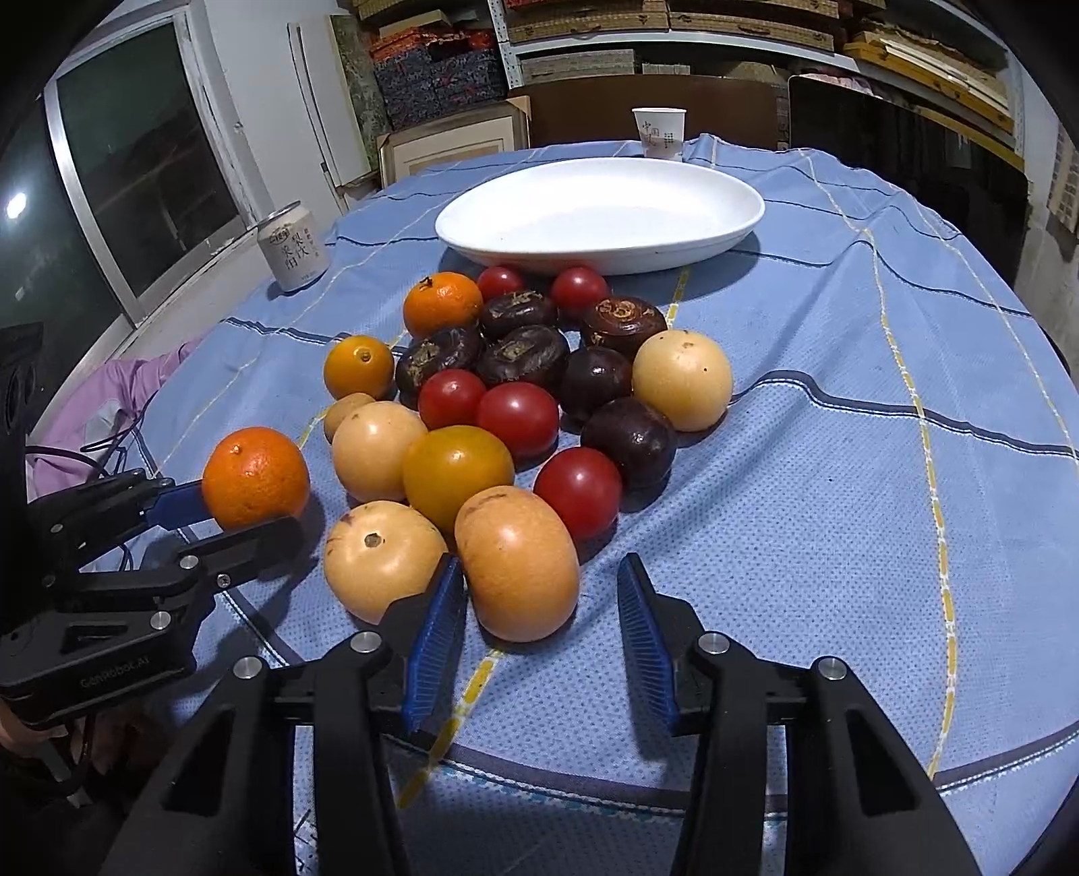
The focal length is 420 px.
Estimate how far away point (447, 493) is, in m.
0.13
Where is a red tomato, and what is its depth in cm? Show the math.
Location: (578, 482)
Edge pixels: (555, 455), (612, 523)
Span in the image = sqrt((612 - 555)^2 + (523 - 455)^2) = 89 px
Physical span ≈ 2.8 cm
Depth = focal length * physical span / span in the image = 420 * 2.8 / 89 = 13.2 cm
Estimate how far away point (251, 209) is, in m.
0.99
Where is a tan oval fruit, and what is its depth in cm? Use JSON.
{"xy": [514, 548], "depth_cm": 9.7}
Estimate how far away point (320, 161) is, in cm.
108.9
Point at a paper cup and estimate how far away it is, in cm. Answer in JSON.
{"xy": [661, 126], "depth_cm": 39.3}
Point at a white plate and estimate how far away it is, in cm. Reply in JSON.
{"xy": [605, 214], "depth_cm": 30.6}
